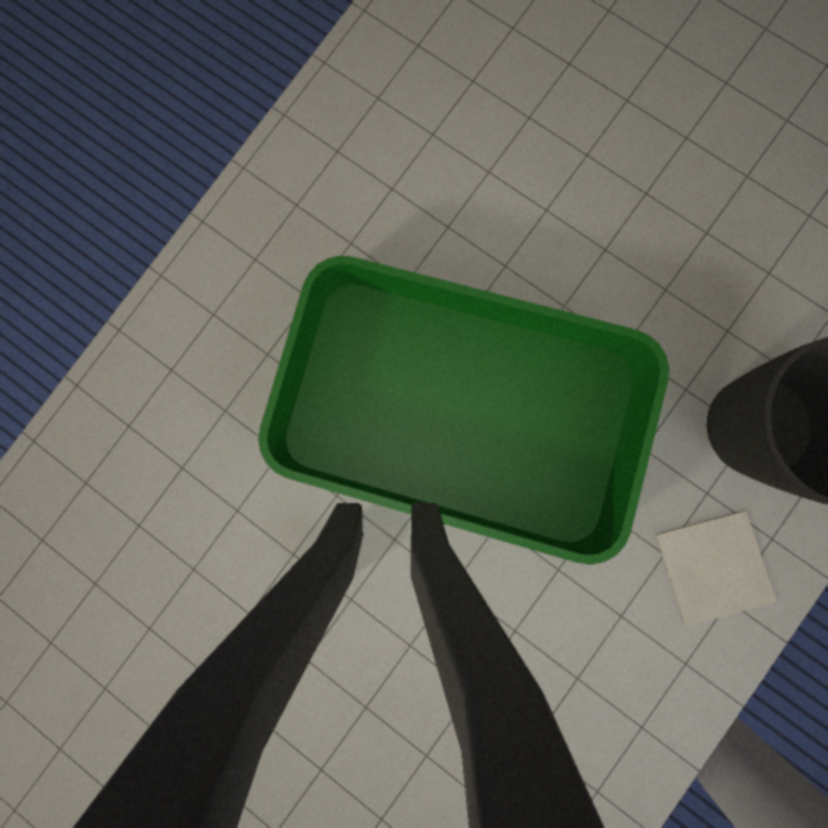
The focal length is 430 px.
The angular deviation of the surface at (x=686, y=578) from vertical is 90 deg.
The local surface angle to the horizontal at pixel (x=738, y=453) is 79 deg.
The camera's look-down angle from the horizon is 85 deg.
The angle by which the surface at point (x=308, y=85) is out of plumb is 90 deg.
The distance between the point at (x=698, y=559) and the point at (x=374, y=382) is 0.257 m.
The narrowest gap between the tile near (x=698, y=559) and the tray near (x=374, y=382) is 0.035 m.
